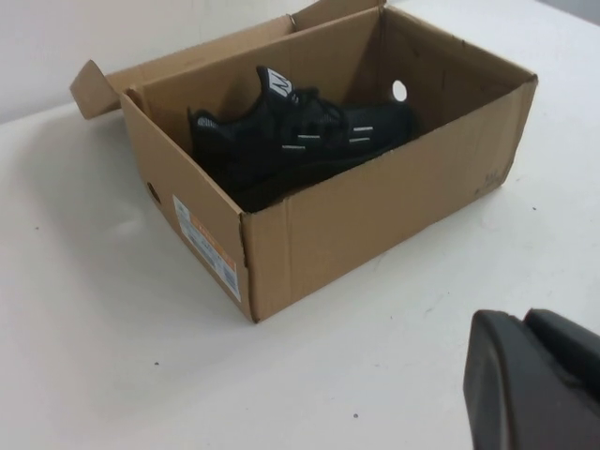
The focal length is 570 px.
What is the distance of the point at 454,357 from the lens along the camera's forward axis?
453 mm

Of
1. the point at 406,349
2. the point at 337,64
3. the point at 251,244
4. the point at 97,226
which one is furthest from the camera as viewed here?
the point at 337,64

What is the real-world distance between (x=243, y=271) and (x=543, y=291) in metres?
0.265

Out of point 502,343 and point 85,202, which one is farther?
point 85,202

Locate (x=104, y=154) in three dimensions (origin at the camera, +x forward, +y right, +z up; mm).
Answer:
(664, -223, 97)

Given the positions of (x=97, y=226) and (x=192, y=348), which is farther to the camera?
(x=97, y=226)

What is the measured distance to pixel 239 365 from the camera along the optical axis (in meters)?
0.453

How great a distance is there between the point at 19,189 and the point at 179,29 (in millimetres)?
313

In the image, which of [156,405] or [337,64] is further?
[337,64]

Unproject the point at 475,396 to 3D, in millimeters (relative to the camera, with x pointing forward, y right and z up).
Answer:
(105, 33, -29)

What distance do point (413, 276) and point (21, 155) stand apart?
0.471 metres

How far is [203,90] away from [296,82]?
0.112 metres

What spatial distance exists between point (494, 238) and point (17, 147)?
547 millimetres

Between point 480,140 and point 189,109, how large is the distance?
0.278 metres

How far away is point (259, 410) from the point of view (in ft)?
1.393

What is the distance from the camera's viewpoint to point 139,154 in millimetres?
549

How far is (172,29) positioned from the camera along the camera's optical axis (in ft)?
2.531

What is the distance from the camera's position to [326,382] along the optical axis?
0.439m

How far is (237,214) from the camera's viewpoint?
1.277 ft

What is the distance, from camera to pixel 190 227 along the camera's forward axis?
0.501m

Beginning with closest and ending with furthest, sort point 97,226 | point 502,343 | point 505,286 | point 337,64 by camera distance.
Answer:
point 502,343 → point 505,286 → point 97,226 → point 337,64

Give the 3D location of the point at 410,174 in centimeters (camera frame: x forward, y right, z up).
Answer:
(47.0, 9.4, 5.2)

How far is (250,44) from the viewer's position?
791 millimetres
